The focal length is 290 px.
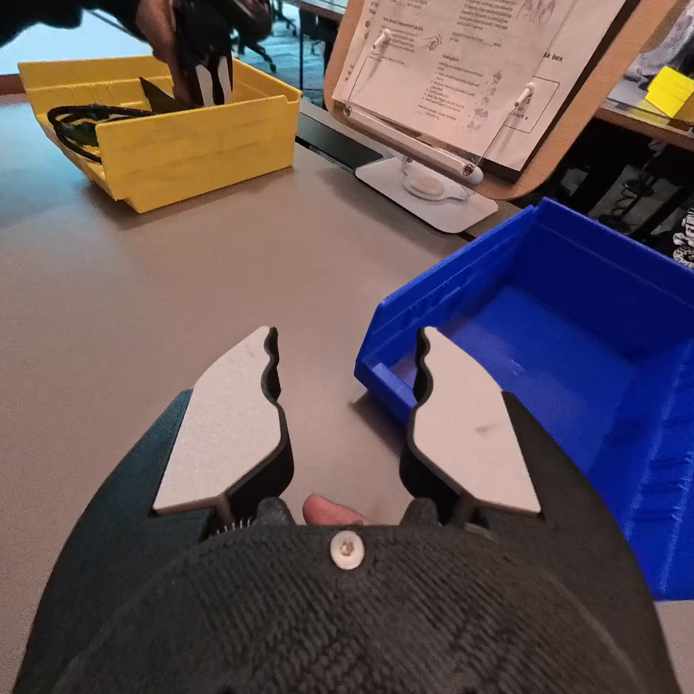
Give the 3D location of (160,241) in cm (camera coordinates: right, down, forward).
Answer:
(-22.9, -13.0, 35.8)

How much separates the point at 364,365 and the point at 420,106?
1.132 feet

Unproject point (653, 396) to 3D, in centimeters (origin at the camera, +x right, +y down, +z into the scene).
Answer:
(28.1, 4.6, 26.7)

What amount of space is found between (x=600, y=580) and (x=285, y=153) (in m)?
0.58

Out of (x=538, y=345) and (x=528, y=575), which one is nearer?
(x=528, y=575)

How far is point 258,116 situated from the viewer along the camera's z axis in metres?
0.40

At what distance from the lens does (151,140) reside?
333mm

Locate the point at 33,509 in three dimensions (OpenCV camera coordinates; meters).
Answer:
(-0.207, 0.108, 0.192)

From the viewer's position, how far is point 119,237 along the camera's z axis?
35.2cm

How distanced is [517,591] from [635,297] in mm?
397

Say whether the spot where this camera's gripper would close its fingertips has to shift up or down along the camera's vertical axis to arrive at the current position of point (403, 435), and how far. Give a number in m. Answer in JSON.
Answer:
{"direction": "down", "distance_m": 0.085}

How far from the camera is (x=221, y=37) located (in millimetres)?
378

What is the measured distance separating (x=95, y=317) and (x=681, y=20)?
7.329ft

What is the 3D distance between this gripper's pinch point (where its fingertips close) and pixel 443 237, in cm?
36.7

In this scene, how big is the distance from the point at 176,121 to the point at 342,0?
237.1 cm

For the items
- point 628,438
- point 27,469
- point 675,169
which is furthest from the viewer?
point 675,169

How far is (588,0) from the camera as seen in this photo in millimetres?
274

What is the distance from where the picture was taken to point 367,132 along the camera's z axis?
40.7cm

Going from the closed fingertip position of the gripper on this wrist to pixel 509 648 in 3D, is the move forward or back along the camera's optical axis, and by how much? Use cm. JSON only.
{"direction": "back", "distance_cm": 10.5}

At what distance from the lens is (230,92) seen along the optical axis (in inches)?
17.07

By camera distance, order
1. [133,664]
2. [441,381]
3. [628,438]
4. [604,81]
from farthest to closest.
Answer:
1. [604,81]
2. [628,438]
3. [441,381]
4. [133,664]

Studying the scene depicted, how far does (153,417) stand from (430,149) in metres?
0.41

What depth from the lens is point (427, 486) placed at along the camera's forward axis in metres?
0.07

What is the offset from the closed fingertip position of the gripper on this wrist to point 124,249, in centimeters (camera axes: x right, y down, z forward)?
(-26.1, -10.6, 19.7)

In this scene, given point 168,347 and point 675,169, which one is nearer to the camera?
point 168,347

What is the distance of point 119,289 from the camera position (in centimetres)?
30.7
